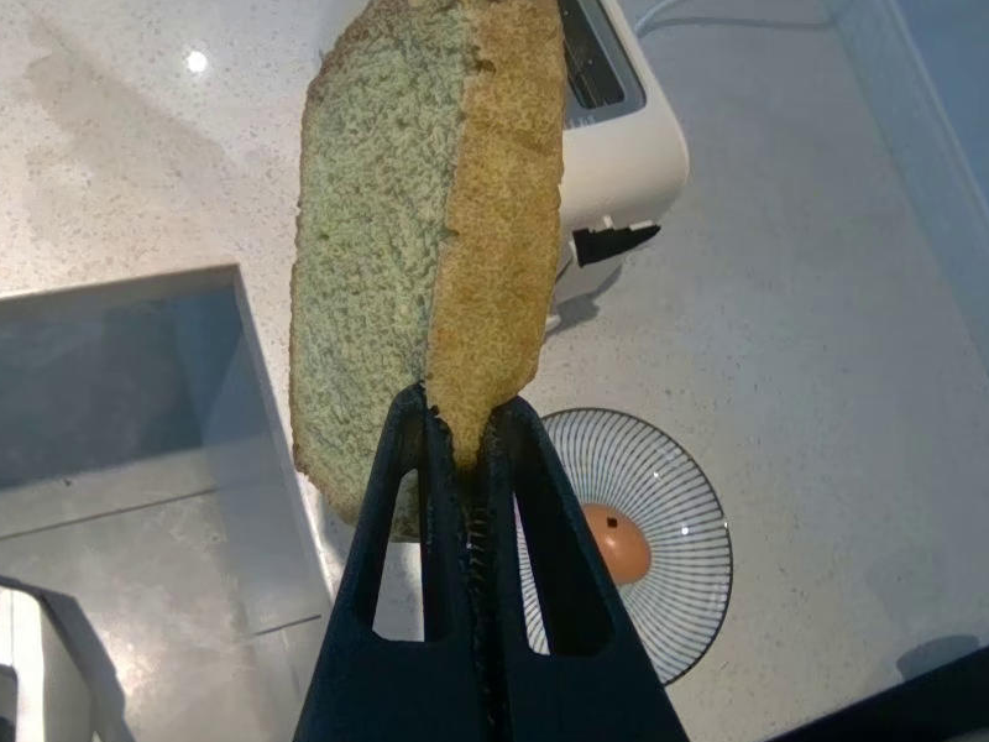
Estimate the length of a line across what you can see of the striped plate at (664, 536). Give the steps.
Physical size ≈ 16.4 cm
Endpoints: (608, 410), (711, 642)
Size in the image = √((711 - 608)² + (642 - 410)²) = 254 px
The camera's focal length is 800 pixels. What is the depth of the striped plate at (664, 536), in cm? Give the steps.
Depth = focal length × physical size / size in the image = 800 × 16.4 / 254 = 51.7 cm
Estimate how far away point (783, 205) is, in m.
0.654
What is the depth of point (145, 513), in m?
1.305
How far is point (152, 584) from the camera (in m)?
1.281
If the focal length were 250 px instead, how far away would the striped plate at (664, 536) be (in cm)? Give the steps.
Depth = focal length × physical size / size in the image = 250 × 16.4 / 254 = 16.1 cm
